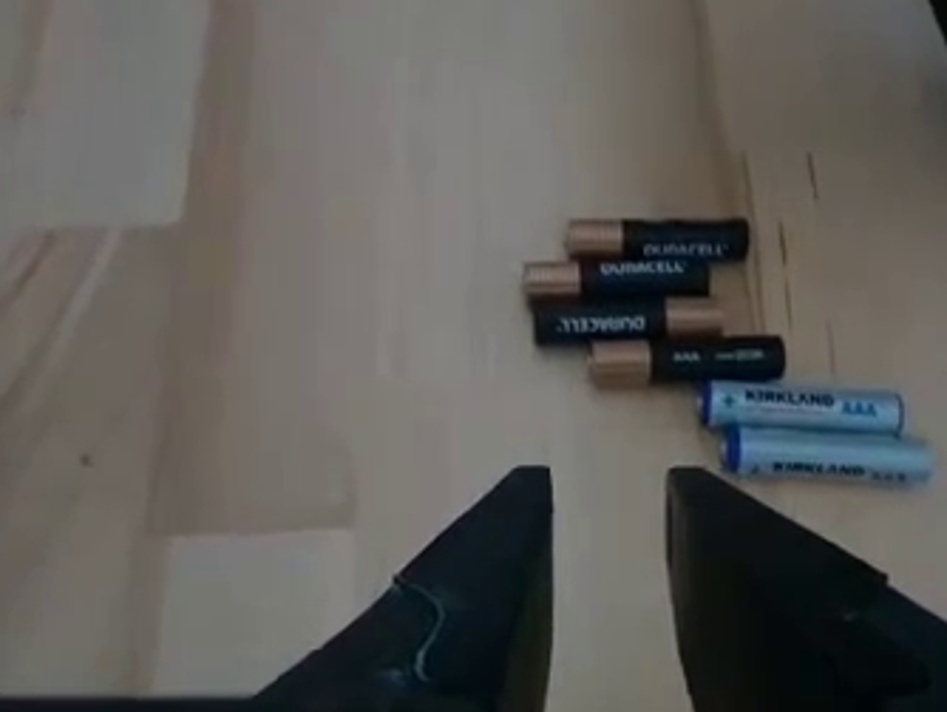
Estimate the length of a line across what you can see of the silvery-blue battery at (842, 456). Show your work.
Real size ≈ 4.4 cm
Edge pixels: (721, 449), (930, 462)
Apparent size = √((930 − 721)² + (462 − 449)²) = 209 px
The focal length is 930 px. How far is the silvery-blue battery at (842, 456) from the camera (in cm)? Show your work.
Distance from the camera = focal length × real size / apparent size = 930 × 4.4 / 209 = 19.6 cm
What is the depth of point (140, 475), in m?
0.205
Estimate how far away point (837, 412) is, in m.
0.199
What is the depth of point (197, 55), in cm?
25.2
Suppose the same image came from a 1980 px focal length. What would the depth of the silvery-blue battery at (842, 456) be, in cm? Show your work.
Distance from the camera = focal length × real size / apparent size = 1980 × 4.4 / 209 = 41.7 cm
